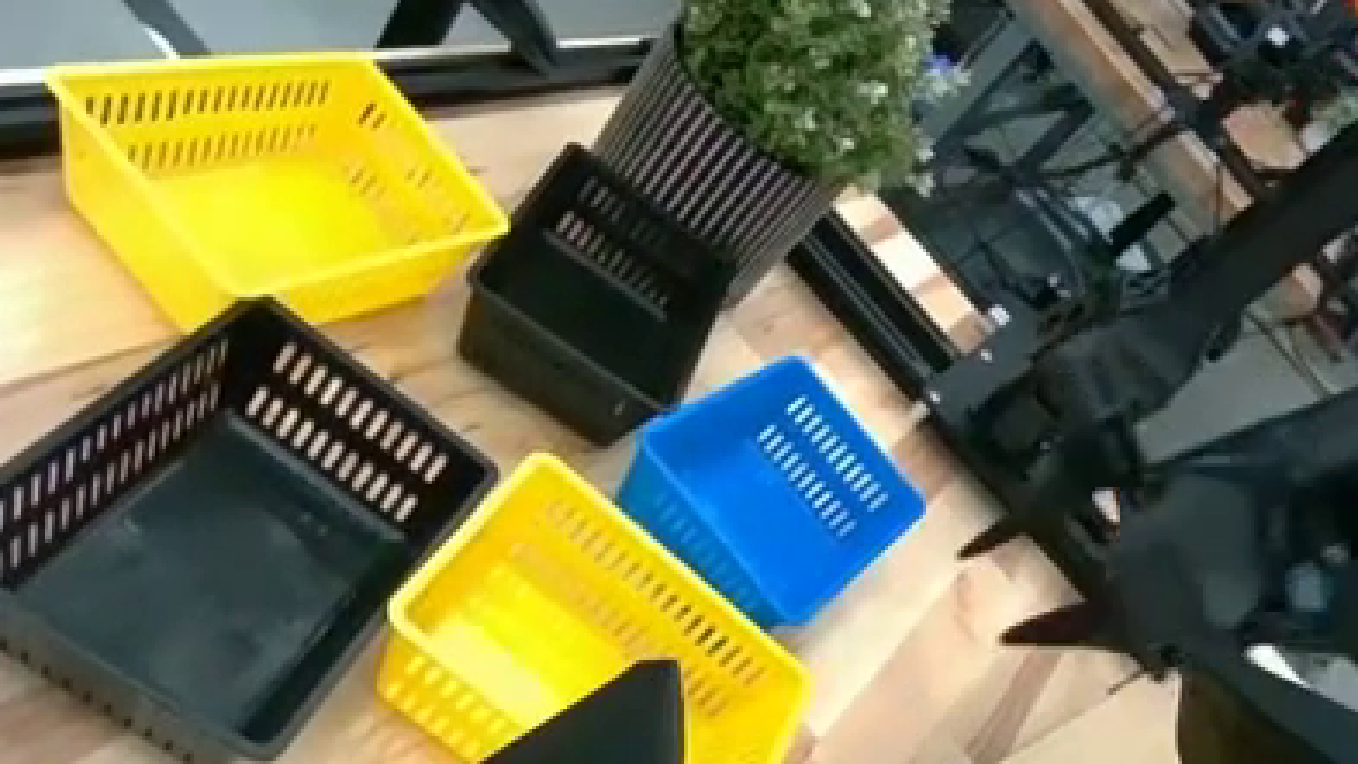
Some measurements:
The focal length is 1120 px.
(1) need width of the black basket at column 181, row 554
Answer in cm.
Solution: roughly 12 cm
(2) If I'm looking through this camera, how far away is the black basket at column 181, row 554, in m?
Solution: roughly 0.40 m
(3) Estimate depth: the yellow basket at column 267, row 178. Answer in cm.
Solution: roughly 52 cm
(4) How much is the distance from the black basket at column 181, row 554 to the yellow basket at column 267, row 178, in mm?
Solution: roughly 214 mm
